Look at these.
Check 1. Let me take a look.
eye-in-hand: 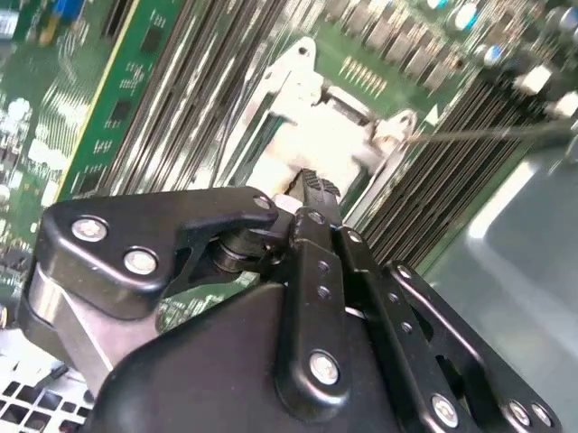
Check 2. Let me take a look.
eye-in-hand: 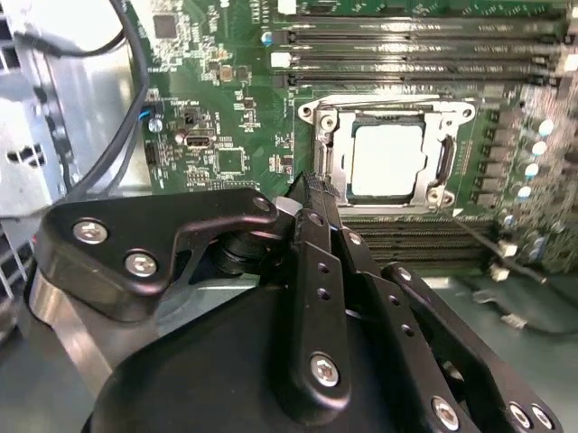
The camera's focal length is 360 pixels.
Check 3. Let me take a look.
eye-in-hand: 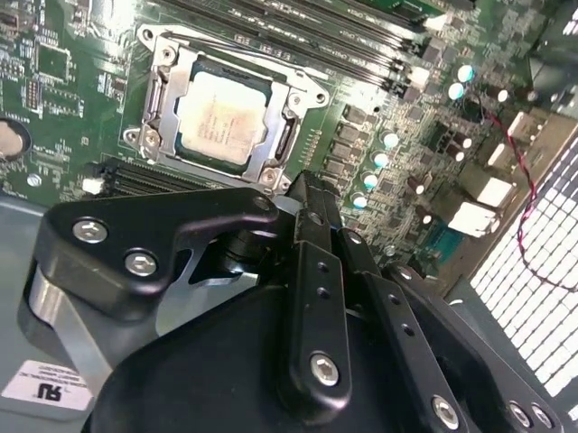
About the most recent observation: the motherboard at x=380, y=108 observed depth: 20 centimetres
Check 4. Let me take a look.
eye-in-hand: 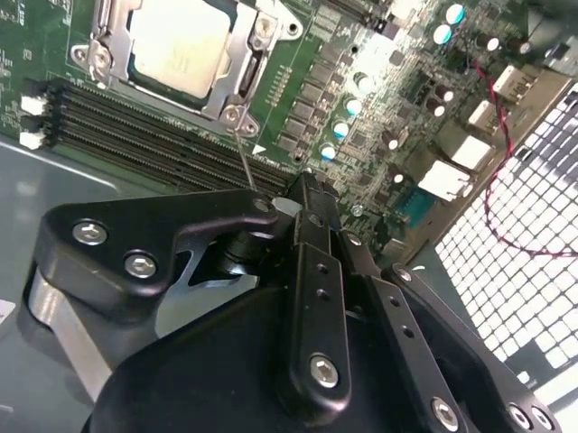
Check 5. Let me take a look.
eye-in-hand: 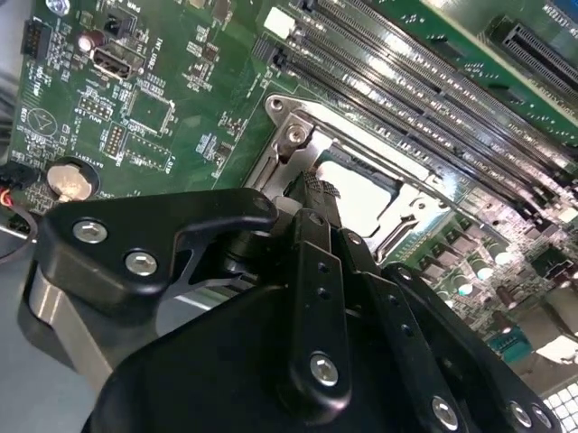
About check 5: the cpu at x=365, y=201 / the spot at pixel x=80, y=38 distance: 13 centimetres
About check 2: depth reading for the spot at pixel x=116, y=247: 7 centimetres
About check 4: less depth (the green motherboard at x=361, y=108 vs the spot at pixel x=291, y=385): the spot at pixel x=291, y=385
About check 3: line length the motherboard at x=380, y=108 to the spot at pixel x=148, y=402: 18 centimetres
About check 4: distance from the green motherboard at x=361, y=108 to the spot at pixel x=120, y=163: 14 centimetres
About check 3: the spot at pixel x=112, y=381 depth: 5 centimetres
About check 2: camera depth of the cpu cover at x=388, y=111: 20 centimetres
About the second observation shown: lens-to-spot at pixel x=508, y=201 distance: 24 centimetres
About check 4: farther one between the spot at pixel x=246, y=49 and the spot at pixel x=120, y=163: the spot at pixel x=120, y=163
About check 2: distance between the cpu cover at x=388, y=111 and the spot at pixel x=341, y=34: 5 centimetres
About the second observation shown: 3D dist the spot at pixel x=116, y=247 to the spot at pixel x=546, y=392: 22 centimetres
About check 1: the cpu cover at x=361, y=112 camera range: 16 centimetres
